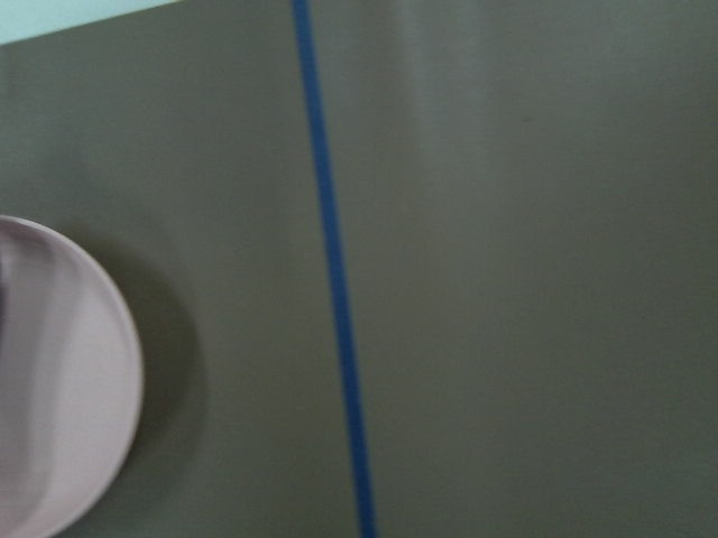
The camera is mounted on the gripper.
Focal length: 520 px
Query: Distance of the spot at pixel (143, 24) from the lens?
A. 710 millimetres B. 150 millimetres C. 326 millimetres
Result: C
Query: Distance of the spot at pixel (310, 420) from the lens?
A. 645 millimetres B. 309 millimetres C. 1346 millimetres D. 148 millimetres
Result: B
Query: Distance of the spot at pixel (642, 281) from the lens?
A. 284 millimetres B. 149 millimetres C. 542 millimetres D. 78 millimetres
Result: A
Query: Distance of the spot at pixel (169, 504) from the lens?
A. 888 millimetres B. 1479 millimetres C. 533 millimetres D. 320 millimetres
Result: D
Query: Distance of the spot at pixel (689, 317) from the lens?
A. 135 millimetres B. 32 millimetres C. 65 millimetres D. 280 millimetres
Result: D
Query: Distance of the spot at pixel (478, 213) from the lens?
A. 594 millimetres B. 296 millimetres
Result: B
